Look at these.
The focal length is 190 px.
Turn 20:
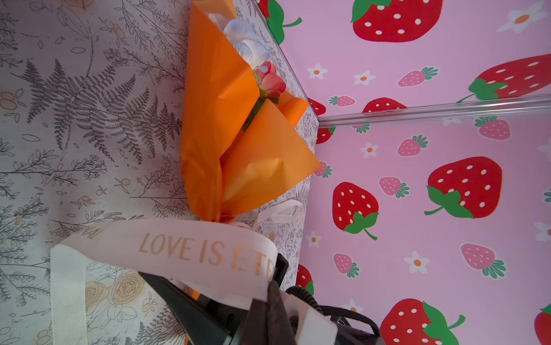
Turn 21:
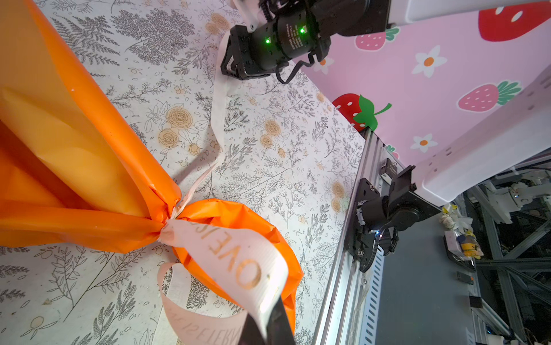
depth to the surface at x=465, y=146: 26 cm
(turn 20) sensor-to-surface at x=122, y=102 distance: 23 cm
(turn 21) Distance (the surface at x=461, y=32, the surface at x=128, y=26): 65 cm
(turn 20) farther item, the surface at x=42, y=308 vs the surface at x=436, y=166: the surface at x=436, y=166
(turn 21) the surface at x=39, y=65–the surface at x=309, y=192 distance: 37 cm
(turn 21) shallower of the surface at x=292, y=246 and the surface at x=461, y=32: the surface at x=292, y=246
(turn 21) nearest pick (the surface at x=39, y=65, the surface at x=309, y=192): the surface at x=39, y=65
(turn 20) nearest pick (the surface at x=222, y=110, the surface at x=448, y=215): the surface at x=222, y=110
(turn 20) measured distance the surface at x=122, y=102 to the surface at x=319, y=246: 75 cm
